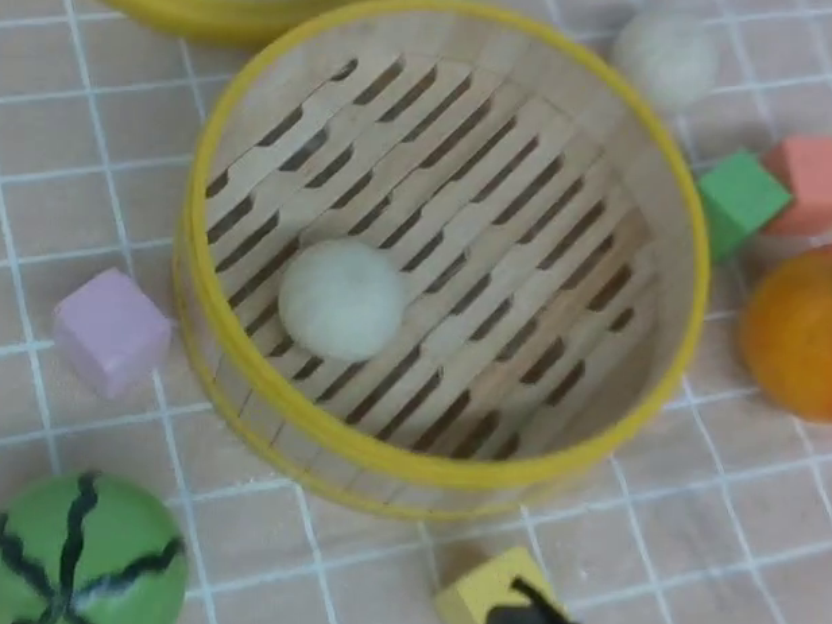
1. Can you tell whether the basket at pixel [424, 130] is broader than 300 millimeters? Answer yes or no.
no
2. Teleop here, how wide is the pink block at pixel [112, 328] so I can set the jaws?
Around 4.1 centimeters, I'd say.
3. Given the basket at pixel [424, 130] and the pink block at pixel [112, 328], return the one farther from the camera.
The basket, by depth.
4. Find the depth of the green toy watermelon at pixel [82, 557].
About 40.7 centimeters.
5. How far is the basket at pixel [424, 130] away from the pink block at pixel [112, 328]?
Around 17.6 centimeters, point to point.
